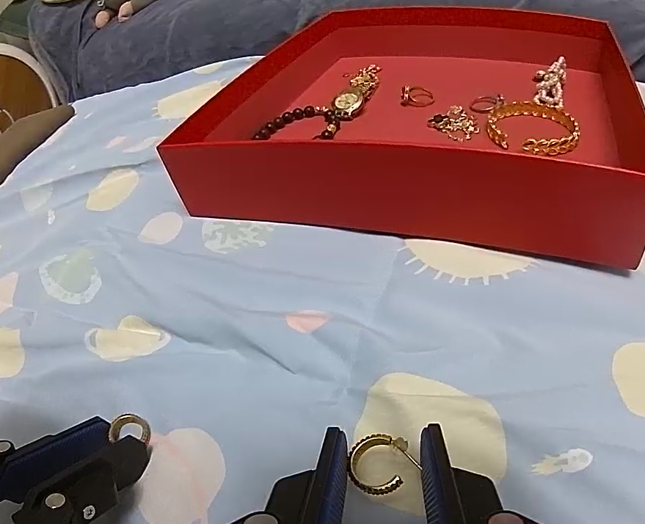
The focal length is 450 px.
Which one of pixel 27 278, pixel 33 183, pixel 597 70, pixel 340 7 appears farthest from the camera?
pixel 340 7

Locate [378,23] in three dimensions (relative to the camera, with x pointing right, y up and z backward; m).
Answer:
(0.042, 0.211, -0.358)

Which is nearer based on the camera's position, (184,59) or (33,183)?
(33,183)

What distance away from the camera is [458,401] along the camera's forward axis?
0.144 meters

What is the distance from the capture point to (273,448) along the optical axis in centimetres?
14.7

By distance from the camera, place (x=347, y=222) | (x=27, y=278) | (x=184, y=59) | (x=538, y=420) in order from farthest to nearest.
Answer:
1. (x=184, y=59)
2. (x=27, y=278)
3. (x=347, y=222)
4. (x=538, y=420)

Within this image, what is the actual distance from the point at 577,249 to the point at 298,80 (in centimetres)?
25.5

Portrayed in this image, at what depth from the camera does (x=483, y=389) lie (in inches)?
5.71

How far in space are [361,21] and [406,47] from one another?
47mm

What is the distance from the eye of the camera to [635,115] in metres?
0.177

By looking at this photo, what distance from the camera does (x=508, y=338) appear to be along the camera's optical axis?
15.7cm

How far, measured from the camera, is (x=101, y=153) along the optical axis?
368mm

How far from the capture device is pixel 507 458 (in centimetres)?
12.6

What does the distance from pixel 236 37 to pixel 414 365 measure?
2.919ft

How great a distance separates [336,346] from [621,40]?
753 mm

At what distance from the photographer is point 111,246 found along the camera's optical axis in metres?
0.256

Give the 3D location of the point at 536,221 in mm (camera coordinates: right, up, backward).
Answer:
(84, 18, -167)

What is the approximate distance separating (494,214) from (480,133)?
0.108 meters

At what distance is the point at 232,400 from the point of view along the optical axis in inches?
6.47

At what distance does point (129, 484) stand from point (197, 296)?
0.301 ft

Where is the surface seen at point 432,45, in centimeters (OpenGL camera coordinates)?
(8.8, 19.0, -35.2)

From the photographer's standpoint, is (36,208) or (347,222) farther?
(36,208)

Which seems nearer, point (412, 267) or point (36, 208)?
point (412, 267)
